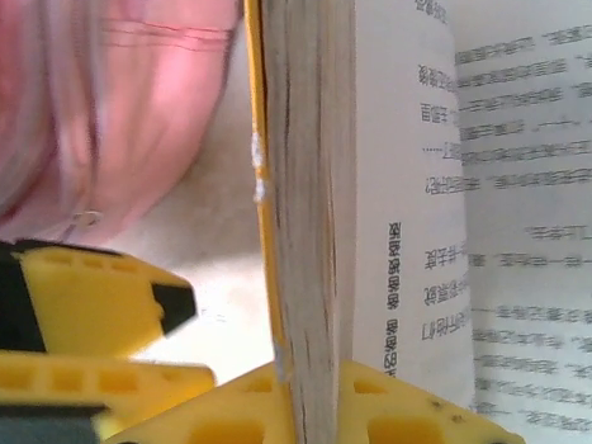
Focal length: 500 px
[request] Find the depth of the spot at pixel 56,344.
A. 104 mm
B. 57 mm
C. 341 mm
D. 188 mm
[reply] D
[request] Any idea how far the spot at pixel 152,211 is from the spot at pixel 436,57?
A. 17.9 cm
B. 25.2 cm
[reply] A
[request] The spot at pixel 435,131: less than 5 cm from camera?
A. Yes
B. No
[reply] B
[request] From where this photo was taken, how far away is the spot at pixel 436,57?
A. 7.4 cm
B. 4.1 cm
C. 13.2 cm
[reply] C
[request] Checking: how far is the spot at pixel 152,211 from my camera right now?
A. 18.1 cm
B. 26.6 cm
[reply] B
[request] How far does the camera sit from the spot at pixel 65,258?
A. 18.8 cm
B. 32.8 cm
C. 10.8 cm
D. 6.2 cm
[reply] A
